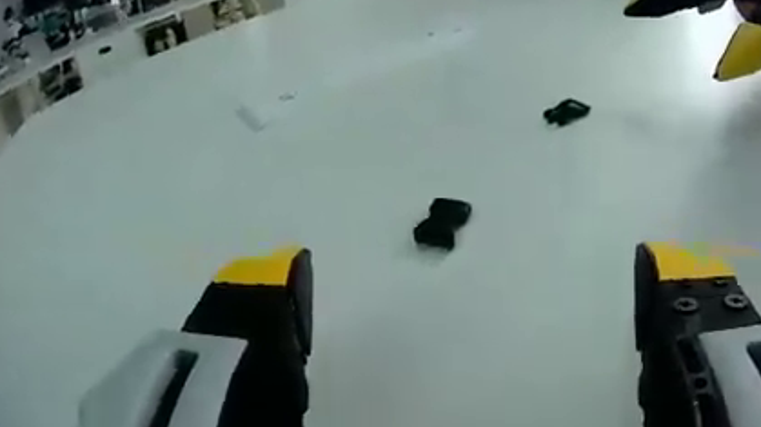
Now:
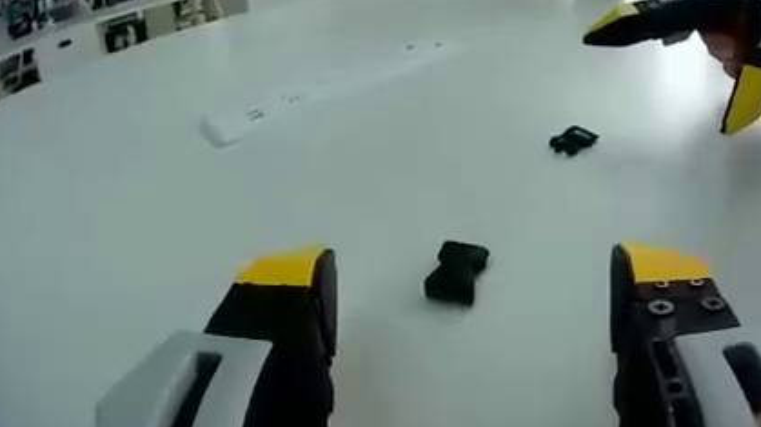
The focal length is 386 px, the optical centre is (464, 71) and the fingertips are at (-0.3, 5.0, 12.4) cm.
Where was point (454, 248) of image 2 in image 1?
[444, 203]
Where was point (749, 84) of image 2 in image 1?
[744, 39]
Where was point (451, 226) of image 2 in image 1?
[446, 188]
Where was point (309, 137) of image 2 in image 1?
[331, 116]
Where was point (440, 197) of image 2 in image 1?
[448, 168]
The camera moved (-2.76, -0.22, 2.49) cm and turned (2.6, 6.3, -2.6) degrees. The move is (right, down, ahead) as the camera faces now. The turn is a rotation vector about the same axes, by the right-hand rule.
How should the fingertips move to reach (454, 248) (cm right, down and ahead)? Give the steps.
Same point in image 1: (444, 203)
Lens distortion: small
With the camera's turn undone = (444, 203) rotated by (-2.6, -6.3, 2.6) degrees = (394, 223)
Parallax in x = 394 − 454 = -60 px
Pixels from centre = 394 − 464 = -70 px
Depth = (focal length × move right − pixels from centre × move ahead) / parallax = (386 × (-2.76) − (-70) × 2.49) / (-60) = (-1065.36 − (-174.3)) / (-60) = -891.06 / (-60) = 14.9 cm
Right of the camera ≈ -0.4 cm
Down from the camera ≈ 7.4 cm
From the fingertips = (right, down, depth) − fingertips = (-0.4, 7.4, 14.9) − (-0.3, 5.0, 12.4) = (-0.1, 2.4, 2.5) cm
Between the fingers? no
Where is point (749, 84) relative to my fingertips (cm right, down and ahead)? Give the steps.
Same point in image 1: (744, 39)
Lens distortion: too large to triangulate
Depth by eye ≈ 22.5 cm
Right of the camera ≈ 20.8 cm
Down from the camera ≈ 1.0 cm
From the fingertips = (right, down, depth) − fingertips = (20.8, 1.0, 22.5) − (-0.3, 5.0, 12.4) = (21.1, -4.0, 10.1) cm
Between the fingers? no
